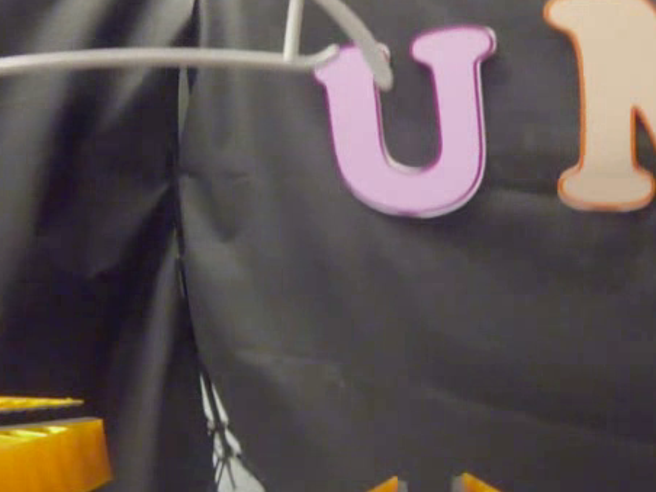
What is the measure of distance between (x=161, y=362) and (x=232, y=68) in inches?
23.79

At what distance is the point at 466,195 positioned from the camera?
56.1cm

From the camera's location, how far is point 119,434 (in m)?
0.708

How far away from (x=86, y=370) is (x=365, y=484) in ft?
1.679

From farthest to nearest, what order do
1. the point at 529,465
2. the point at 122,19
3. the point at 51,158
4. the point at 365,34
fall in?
the point at 122,19, the point at 51,158, the point at 529,465, the point at 365,34

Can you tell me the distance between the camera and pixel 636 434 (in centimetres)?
42.9

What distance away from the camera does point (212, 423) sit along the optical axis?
0.832 metres

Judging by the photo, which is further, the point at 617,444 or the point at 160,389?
the point at 160,389

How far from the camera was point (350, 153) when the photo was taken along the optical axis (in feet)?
2.192

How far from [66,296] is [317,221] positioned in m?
0.426

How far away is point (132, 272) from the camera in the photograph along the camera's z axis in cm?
75.1

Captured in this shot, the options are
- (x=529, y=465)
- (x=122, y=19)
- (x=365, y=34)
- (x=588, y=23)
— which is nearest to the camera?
(x=365, y=34)

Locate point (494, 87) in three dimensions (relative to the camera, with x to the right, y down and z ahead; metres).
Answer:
(0.192, -0.226, 0.511)

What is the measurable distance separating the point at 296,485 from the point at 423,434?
0.320 meters

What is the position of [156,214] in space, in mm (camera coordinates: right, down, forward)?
(-314, -70, 798)

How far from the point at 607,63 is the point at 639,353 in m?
0.386

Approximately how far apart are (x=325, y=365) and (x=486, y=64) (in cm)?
53.1

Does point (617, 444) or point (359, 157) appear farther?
point (359, 157)

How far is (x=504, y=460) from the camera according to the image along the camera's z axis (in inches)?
20.87

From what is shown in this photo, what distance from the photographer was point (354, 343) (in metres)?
0.655

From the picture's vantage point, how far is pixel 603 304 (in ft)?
1.510

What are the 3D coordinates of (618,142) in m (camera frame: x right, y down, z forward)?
(0.311, -0.140, 0.425)

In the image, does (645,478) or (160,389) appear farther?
(160,389)
